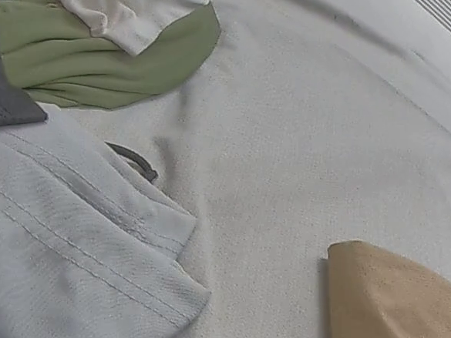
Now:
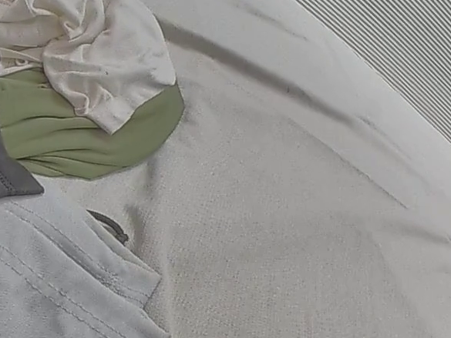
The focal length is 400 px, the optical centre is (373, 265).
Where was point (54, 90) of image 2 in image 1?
[66, 9]
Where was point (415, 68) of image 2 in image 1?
out of view
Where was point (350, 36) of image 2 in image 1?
out of view
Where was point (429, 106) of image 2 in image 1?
out of view
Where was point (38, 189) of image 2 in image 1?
[41, 116]
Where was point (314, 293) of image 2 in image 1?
[376, 240]
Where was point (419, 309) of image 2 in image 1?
out of view
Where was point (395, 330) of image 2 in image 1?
out of view
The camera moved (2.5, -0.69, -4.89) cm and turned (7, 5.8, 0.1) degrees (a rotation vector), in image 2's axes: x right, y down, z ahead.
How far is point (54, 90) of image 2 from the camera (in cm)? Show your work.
Same point in image 1: (66, 9)
Lens distortion: too large to triangulate
Estimated depth ≈ 22.6 cm
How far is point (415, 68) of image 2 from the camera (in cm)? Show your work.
Same point in image 1: out of view, so can't triangulate
Estimated depth ≈ 124.0 cm
